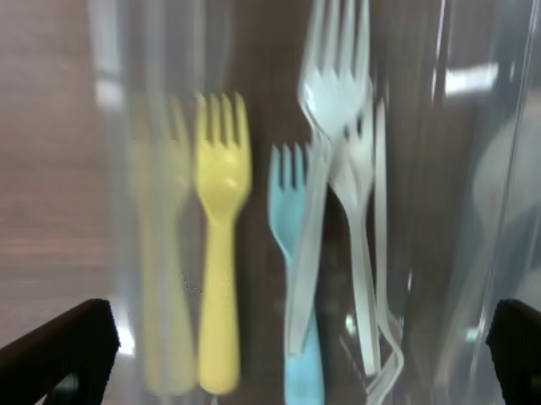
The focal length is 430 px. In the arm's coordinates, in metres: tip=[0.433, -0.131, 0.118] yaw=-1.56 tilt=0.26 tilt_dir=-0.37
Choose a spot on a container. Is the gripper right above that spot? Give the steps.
Container: at (533, 19)
Spot straight below the gripper: (281, 184)
Error right in the picture ≈ 0.120 m
Error up in the picture ≈ 0.080 m
Picture right, in the arm's axes = (cos(yaw), sin(yaw)) = (cos(-1.56), sin(-1.56)) = (0.011, -1.000)
Picture up, in the arm's axes = (-sin(yaw), cos(yaw)) = (1.000, 0.011)
Move = error right · picture right + error up · picture up = 0.120 · (0.011, -1.000) + 0.080 · (1.000, 0.011) = (0.081, -0.119) m
Goal = tip + move = (0.433, -0.131) + (0.081, -0.119) = (0.514, -0.250) m
Distance to move = √(0.081² + (-0.119)²) = 0.144 m
Lined up (within 0.02 m)? 0.144 ≥ 0.02, so no
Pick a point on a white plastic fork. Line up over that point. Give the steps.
White plastic fork: at (335, 72)
Spot straight below the gripper: (281, 184)
Error right in the picture ≈ 0.025 m
Error up in the picture ≈ 0.054 m
Picture right, in the arm's axes = (cos(yaw), sin(yaw)) = (cos(-1.56), sin(-1.56)) = (0.011, -1.000)
Picture up, in the arm's axes = (-sin(yaw), cos(yaw)) = (1.000, 0.011)
Move = error right · picture right + error up · picture up = 0.025 · (0.011, -1.000) + 0.054 · (1.000, 0.011) = (0.054, -0.024) m
Goal = tip + move = (0.433, -0.131) + (0.054, -0.024) = (0.487, -0.155) m
Distance to move = √(0.054² + (-0.024)²) = 0.059 m
Lined up to begin with (within 0.02 m)? 0.059 ≥ 0.02, so no
